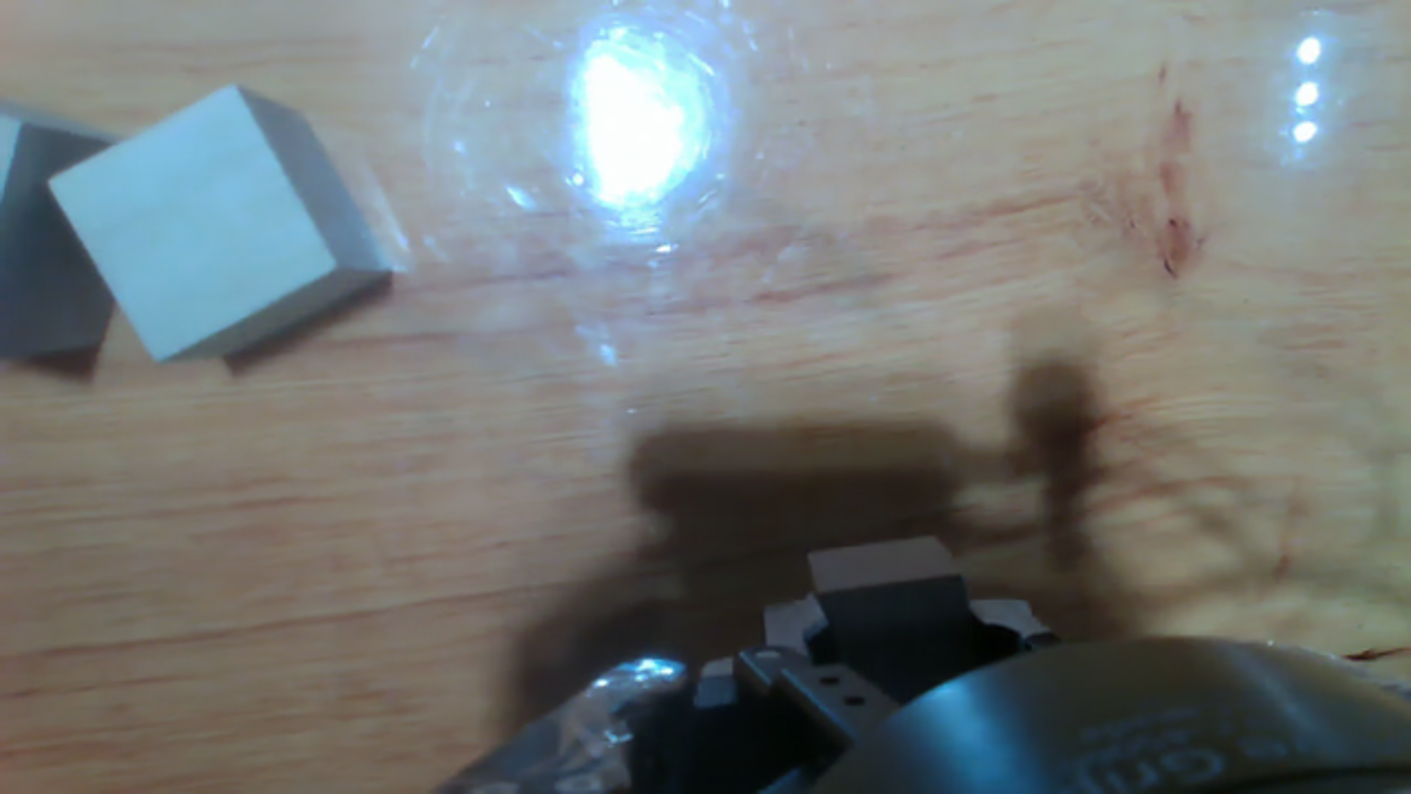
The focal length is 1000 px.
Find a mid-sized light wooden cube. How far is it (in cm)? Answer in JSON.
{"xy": [217, 221], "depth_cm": 23.7}
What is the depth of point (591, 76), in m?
0.28
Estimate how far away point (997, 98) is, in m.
0.29
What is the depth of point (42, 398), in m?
0.28
